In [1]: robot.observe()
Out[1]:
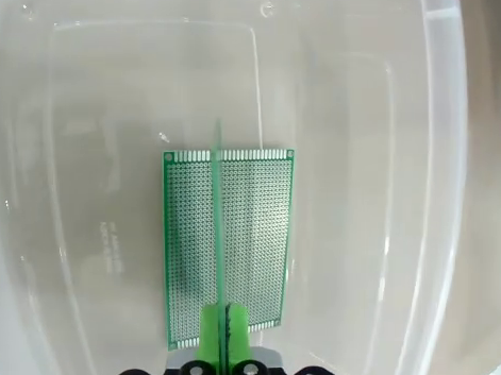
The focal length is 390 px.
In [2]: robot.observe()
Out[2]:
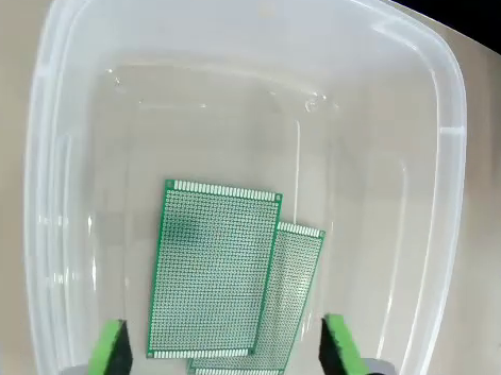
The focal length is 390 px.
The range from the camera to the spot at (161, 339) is 9.2 inches.
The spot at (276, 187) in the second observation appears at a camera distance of 10.2 inches.
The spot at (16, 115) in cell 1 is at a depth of 6.1 inches.
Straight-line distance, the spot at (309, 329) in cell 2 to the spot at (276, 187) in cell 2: 4.7 inches.
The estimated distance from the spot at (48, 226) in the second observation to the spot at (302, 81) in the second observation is 7.6 inches.
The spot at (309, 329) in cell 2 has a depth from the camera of 11.2 inches.
